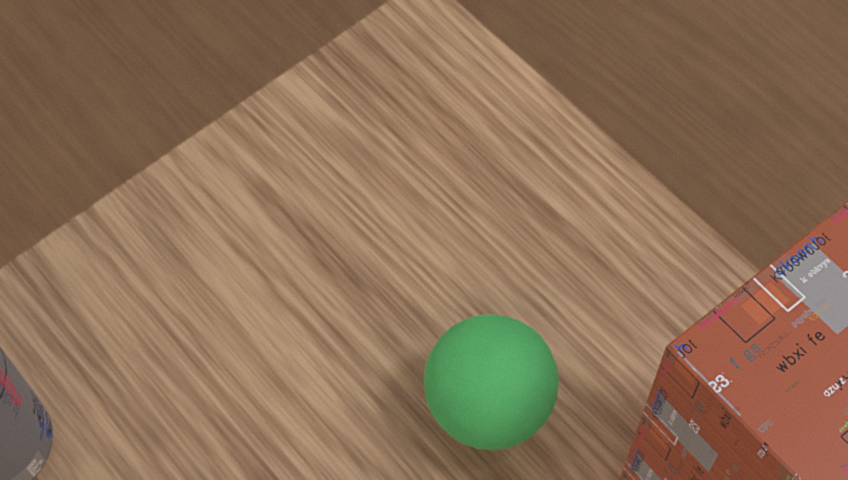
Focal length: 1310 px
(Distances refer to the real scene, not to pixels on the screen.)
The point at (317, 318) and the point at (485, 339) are 100 millimetres apart.
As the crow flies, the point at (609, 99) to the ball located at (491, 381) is 948 millimetres.
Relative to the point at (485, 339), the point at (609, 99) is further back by 900 millimetres.
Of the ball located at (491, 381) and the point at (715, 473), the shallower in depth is the point at (715, 473).
